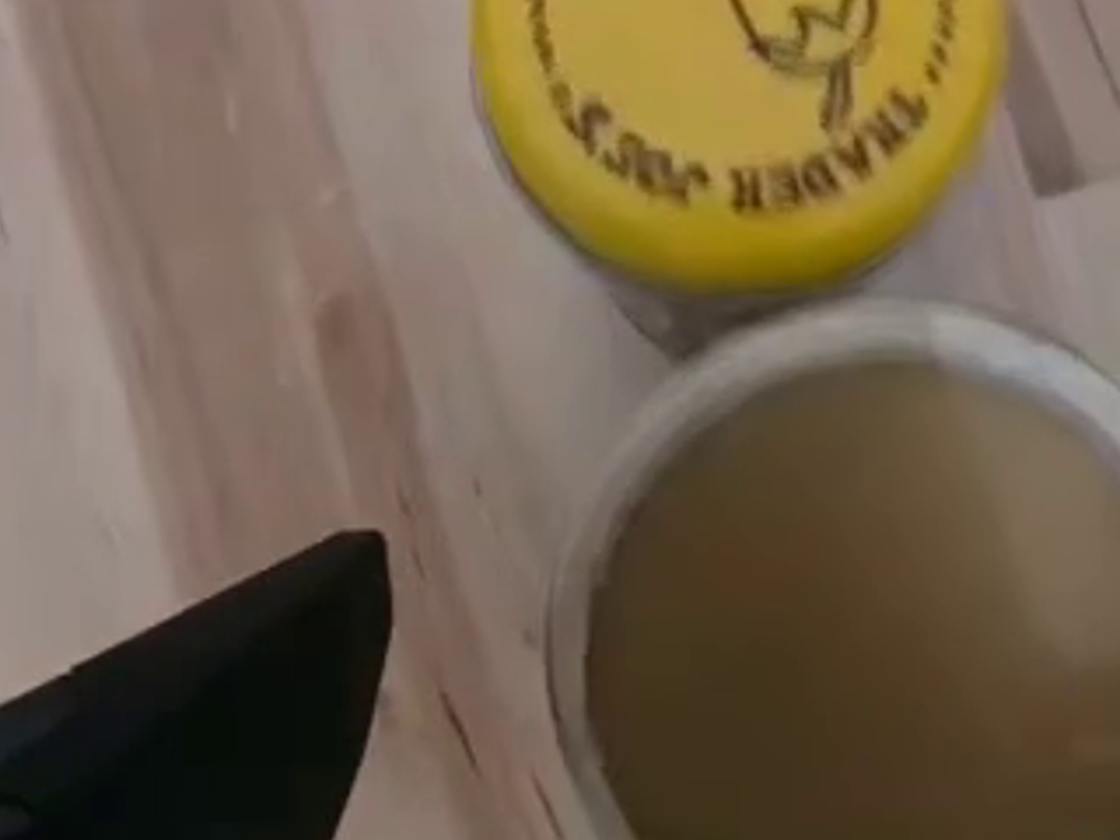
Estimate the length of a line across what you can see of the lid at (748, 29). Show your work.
Physical span: about 4.7 cm
Edges: (474, 29), (1002, 29)
Apparent span = 1002 - 474 = 528 px
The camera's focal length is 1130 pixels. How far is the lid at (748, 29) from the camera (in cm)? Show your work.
Depth = focal length * physical span / apparent span = 1130 * 4.7 / 528 = 10.1 cm
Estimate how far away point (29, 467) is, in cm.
21.2
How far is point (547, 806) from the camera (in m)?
0.206
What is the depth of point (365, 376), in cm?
21.0
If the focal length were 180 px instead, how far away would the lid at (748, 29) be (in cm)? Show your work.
Depth = focal length * physical span / apparent span = 180 * 4.7 / 528 = 1.6 cm
